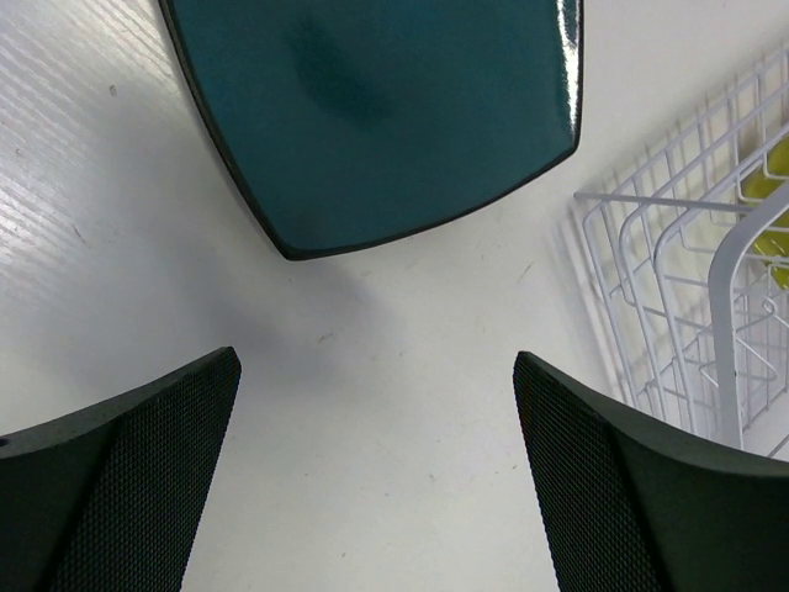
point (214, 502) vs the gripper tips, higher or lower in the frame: Lower.
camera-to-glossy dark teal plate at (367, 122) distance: 206 millimeters.
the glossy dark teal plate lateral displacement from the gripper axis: Left by 6 millimeters.
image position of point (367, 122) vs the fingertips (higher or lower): Higher.
